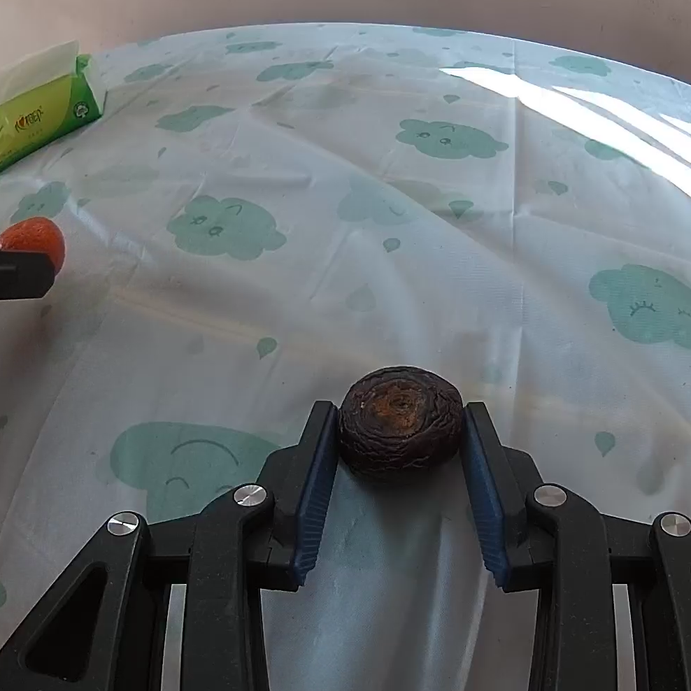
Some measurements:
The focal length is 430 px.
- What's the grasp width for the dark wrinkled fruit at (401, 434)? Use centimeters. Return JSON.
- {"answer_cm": 3.3}
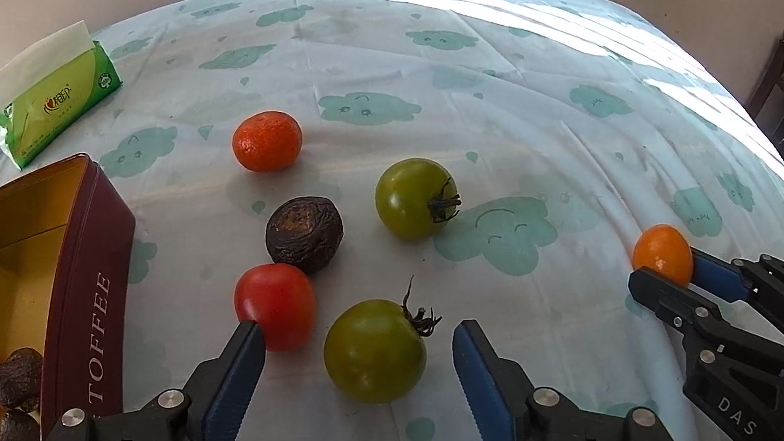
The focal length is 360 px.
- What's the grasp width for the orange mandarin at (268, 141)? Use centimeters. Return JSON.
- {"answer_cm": 3.9}
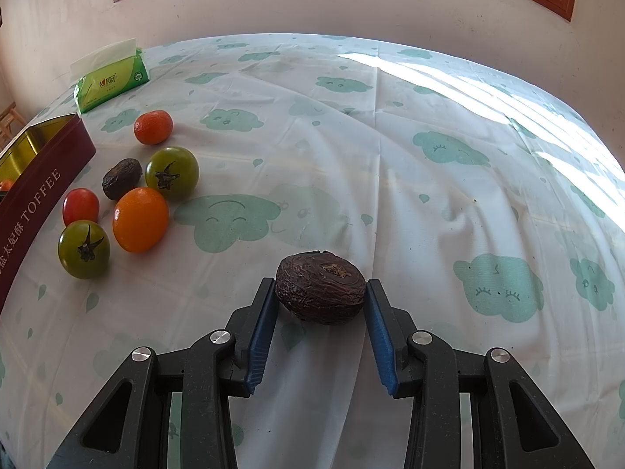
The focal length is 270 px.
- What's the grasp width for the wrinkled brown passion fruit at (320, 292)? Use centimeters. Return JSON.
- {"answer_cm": 3.9}
